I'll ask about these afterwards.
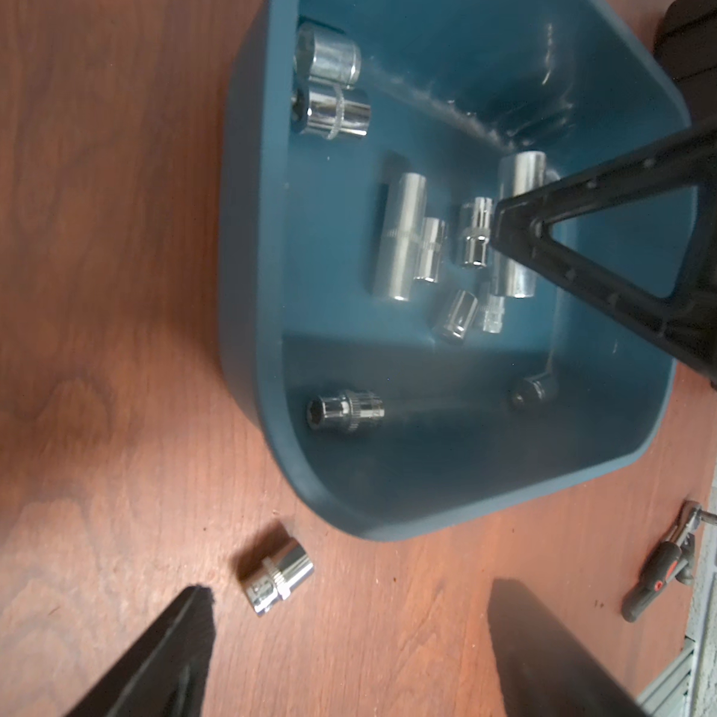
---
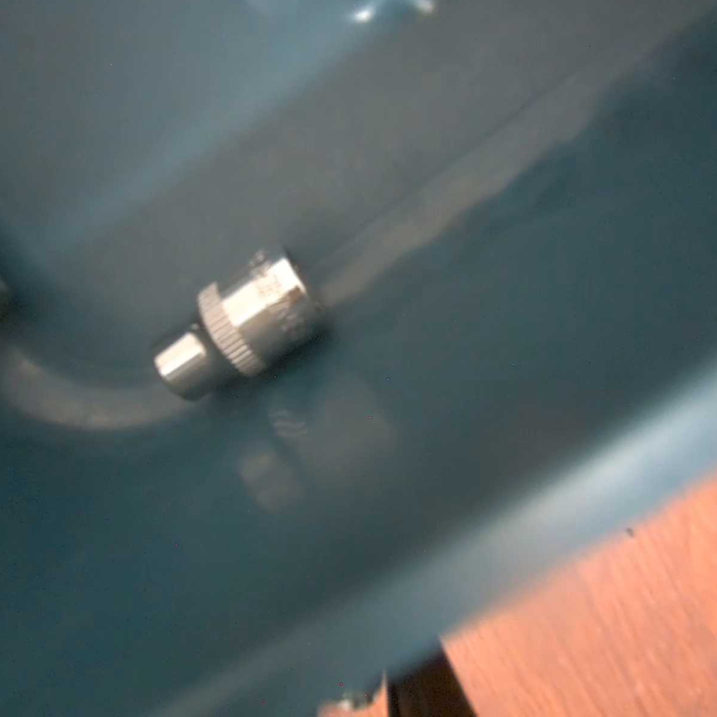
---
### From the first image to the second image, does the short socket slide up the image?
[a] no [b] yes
b

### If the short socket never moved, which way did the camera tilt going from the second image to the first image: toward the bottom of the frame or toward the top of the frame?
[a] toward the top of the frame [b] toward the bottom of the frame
a

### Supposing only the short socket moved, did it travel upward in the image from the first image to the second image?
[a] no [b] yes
b

